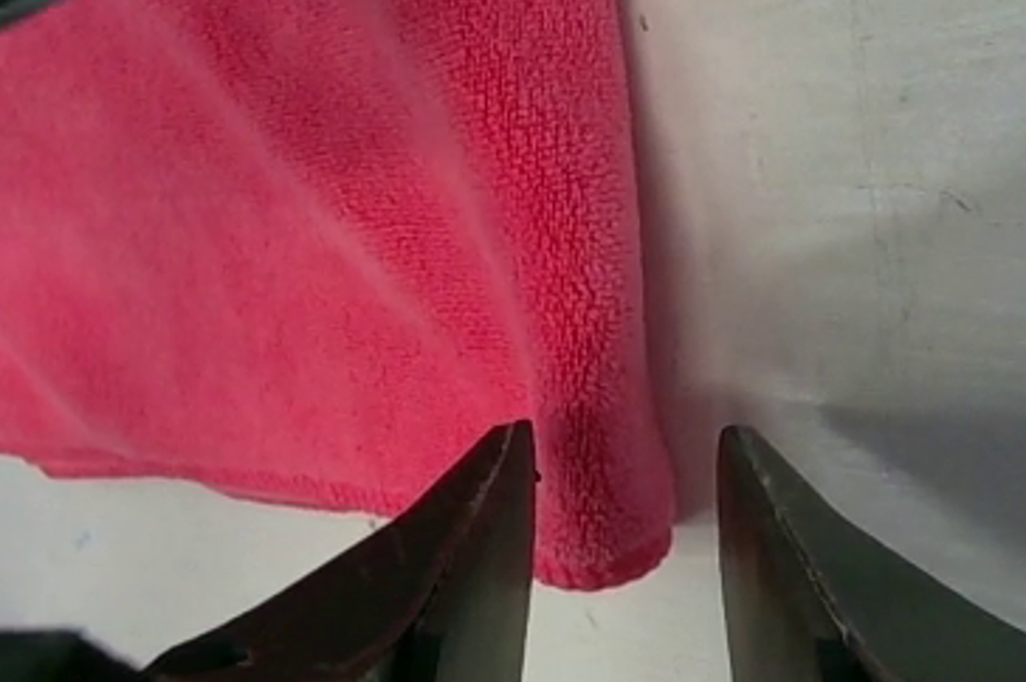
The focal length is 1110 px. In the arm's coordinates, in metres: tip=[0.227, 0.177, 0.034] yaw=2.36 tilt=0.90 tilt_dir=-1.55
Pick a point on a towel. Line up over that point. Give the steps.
Towel: pixel (263, 224)
Spot straight below the gripper: (740, 399)
Gap right in the picture ≈ -0.100 m
Gap up in the picture ≈ 0.015 m
Picture right, in the arm's axes = (cos(yaw), sin(yaw)) = (cos(2.36), sin(2.36)) = (-0.710, 0.704)
Picture up, in the arm's axes = (-sin(yaw), cos(yaw)) = (-0.704, -0.710)
Move = gap right × picture right + gap up × picture up = -0.100 × (-0.710, 0.704) + 0.015 × (-0.704, -0.710) = (0.060, -0.081) m
New position = tip + move = (0.227, 0.177) + (0.060, -0.081) = (0.287, 0.096) m
Distance to move = √(0.060² + (-0.081)²) = 0.101 m
Lined up before the move (within 0.02 m)? 0.101 ≥ 0.02, so no
